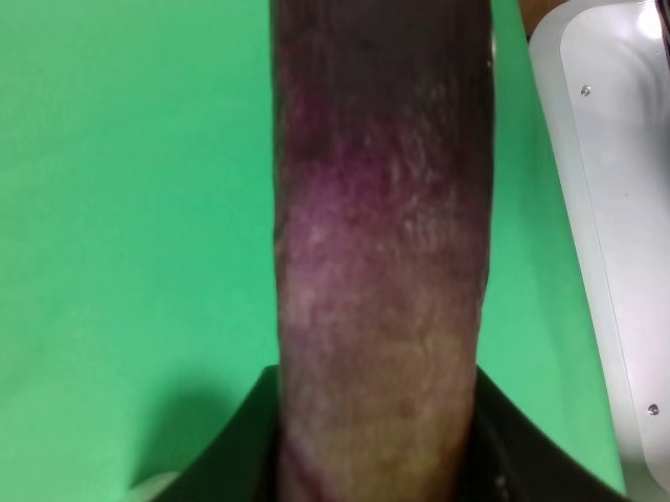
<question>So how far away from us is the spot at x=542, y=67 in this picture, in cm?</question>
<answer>56.6 cm</answer>
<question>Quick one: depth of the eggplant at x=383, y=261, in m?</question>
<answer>0.079 m</answer>
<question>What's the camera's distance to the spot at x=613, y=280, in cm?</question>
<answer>54.9 cm</answer>
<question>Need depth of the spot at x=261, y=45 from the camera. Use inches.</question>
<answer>15.3 in</answer>
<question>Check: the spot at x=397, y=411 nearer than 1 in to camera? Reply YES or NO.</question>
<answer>NO</answer>
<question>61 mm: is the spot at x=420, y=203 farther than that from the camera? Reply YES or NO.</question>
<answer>YES</answer>
